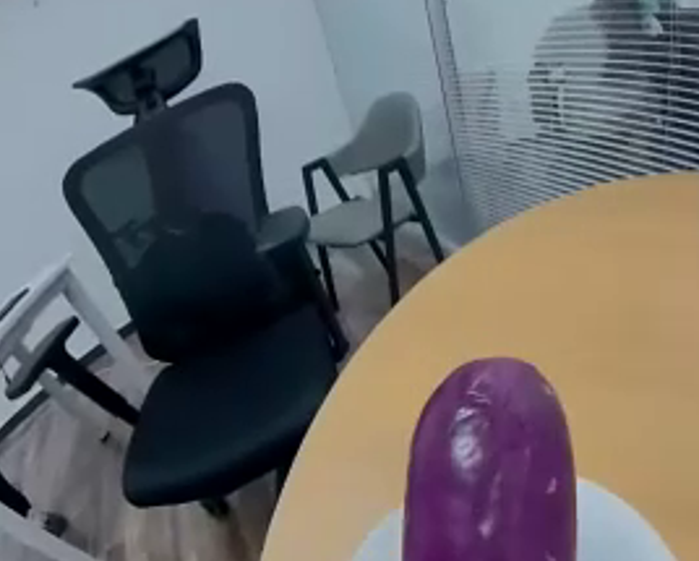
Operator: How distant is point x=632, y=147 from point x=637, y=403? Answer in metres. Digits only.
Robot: 0.893
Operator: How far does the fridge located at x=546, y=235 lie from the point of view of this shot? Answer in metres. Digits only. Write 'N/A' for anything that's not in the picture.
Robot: N/A
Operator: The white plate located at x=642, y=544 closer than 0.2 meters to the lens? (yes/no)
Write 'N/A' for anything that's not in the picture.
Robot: Yes
